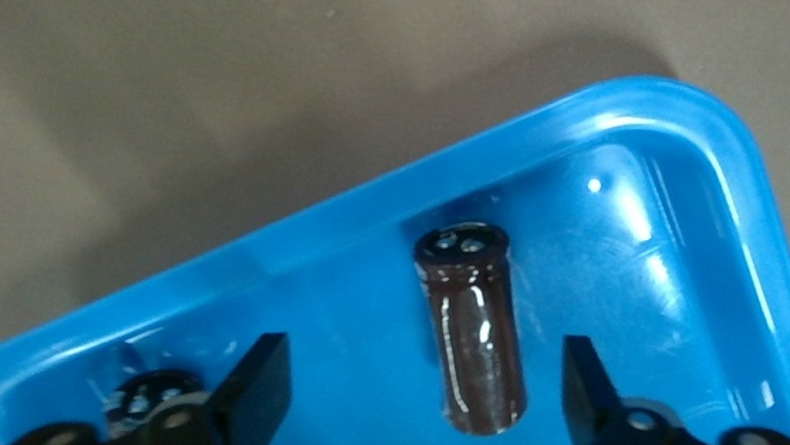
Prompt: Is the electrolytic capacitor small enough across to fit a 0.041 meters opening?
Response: Yep

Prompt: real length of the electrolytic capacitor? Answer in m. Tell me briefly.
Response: close to 0.069 meters

